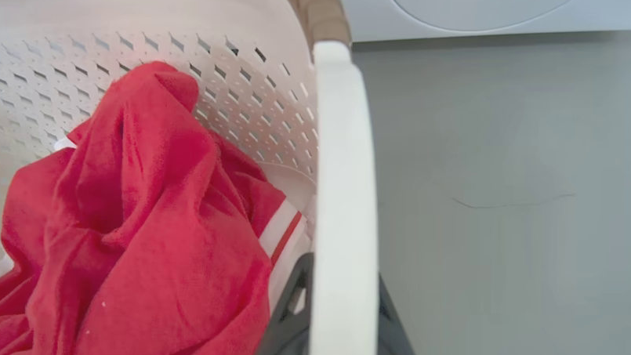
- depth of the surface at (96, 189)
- 18.5 cm
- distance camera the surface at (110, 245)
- 16.5 cm
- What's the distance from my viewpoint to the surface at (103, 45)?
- 20.0 cm
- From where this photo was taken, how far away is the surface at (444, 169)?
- 22.8 cm
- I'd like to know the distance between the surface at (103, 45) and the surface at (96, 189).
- 7.3 cm
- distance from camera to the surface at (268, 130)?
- 21.4 cm
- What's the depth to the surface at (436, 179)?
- 22.7 cm
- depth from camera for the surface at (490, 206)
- 21.4 cm
